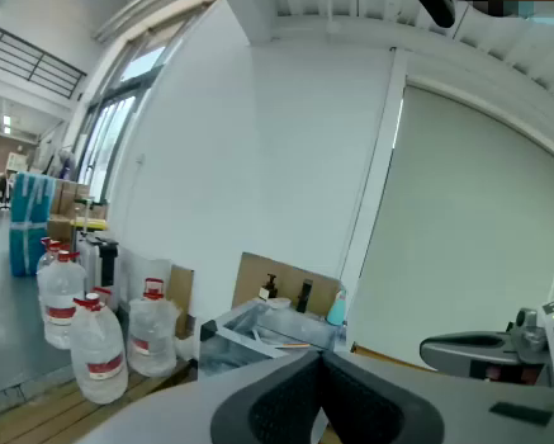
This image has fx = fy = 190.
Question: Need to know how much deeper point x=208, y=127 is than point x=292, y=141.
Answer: ~10.0 inches

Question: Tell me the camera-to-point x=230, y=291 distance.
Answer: ~46.4 inches

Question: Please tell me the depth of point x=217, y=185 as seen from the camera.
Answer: ~51.9 inches

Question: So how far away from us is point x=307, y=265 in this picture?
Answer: ~40.8 inches

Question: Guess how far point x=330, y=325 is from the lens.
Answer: ~31.7 inches

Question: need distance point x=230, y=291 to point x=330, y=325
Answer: ~26.5 inches

